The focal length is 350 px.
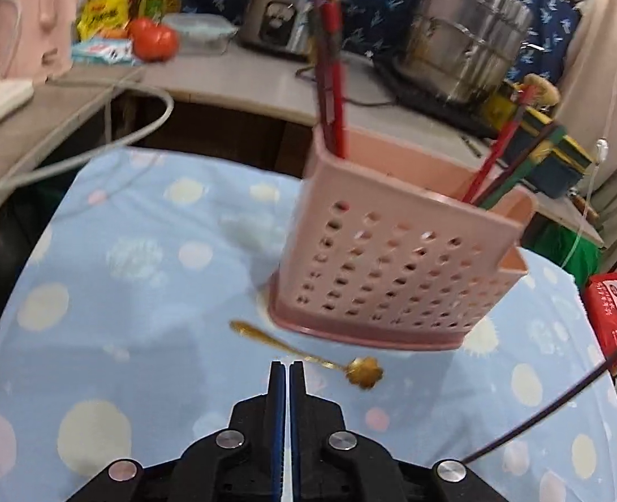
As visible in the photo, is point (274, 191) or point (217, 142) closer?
point (274, 191)

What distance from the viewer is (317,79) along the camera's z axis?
0.192m

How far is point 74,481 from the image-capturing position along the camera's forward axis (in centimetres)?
14.0

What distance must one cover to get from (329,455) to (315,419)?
0.60 inches

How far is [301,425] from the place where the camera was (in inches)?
3.21

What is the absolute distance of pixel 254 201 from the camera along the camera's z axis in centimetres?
36.9

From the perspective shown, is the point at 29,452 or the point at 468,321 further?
the point at 468,321

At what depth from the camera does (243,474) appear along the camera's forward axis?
0.066 m

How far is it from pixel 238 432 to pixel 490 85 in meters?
0.862

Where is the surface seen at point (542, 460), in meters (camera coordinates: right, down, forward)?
(0.228, 0.190, 0.229)

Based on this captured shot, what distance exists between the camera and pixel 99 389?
0.189 meters

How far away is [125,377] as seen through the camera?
0.201 metres

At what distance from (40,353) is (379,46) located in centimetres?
115.9

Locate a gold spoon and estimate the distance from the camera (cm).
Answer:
(313, 357), 25.6 cm

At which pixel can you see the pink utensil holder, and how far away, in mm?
(392, 264), 219 mm

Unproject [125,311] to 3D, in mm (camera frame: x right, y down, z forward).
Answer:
(-139, 44, 236)

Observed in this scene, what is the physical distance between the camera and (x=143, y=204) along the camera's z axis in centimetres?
32.0

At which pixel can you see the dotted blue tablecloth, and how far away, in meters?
(151, 275), 0.267 meters

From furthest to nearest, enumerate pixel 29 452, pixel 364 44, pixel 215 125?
pixel 364 44 → pixel 215 125 → pixel 29 452

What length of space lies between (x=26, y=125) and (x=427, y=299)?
1.431ft
